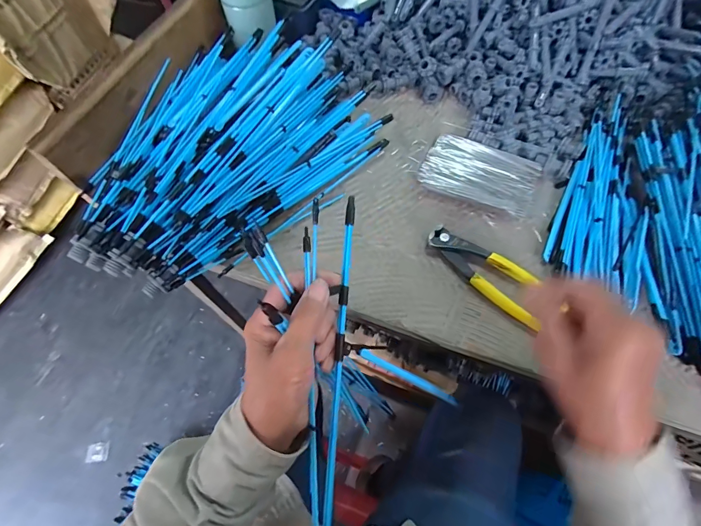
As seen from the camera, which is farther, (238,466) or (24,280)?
(24,280)

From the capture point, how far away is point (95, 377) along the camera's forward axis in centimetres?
105.4

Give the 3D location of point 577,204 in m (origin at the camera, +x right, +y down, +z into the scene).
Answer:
(0.250, -0.064, 0.394)

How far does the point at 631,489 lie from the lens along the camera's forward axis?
21.7 cm

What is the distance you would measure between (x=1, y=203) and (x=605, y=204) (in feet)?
4.991

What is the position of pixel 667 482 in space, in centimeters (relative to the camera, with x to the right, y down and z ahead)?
(19.8, 13.7, 22.4)

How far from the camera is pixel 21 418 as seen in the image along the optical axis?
3.325 feet

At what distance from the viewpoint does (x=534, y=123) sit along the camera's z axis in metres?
0.443

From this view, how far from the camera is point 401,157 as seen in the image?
446mm

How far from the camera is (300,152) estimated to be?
1.298 feet

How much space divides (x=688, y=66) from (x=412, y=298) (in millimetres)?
466

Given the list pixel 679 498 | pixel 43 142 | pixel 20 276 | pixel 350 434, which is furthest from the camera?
pixel 20 276

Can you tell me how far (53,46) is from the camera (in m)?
1.104

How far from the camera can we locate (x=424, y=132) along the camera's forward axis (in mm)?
467

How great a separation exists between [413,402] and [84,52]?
159.8 centimetres

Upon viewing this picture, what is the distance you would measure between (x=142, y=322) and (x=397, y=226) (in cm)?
105.3

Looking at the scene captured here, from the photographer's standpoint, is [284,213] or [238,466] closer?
[238,466]

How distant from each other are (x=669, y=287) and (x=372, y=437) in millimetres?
804

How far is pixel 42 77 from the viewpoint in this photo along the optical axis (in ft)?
3.602

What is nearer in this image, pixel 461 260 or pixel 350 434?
pixel 461 260

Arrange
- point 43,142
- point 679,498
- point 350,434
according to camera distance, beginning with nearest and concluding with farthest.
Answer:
point 679,498, point 43,142, point 350,434

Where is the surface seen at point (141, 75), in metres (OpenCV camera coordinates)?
(-0.234, -0.211, 0.402)

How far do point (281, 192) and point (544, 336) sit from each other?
28.4 centimetres
